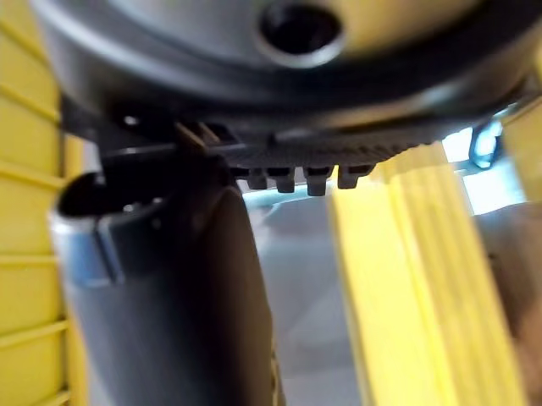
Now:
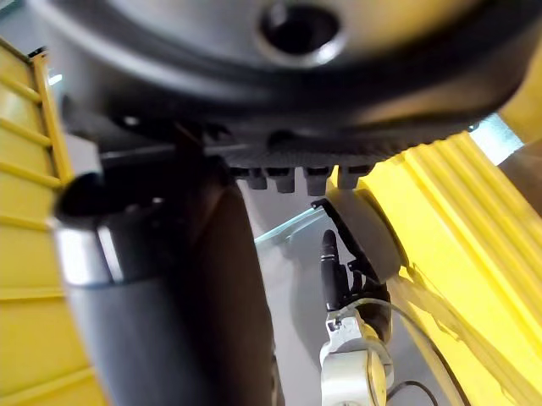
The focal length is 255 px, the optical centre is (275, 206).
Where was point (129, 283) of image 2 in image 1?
on the gripper
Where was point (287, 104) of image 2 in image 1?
on the gripper
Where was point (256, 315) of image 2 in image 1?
on the gripper
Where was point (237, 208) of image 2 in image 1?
on the gripper
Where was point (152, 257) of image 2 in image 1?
on the gripper
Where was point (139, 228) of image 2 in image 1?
on the gripper
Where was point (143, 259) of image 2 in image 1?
on the gripper
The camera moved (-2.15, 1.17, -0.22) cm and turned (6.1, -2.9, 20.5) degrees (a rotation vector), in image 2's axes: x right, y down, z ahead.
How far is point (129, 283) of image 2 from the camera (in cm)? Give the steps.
In image 1: it moves with the camera, so can't triangulate
Estimated depth ≈ 4.9 cm
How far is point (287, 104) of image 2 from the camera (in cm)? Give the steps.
In image 1: it moves with the camera, so can't triangulate
Estimated depth ≈ 5.5 cm
